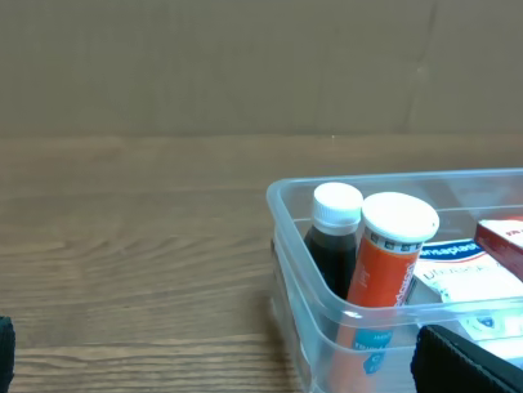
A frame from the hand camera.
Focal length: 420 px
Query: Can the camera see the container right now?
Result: Yes
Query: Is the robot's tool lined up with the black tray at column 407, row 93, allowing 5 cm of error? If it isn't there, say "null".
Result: null
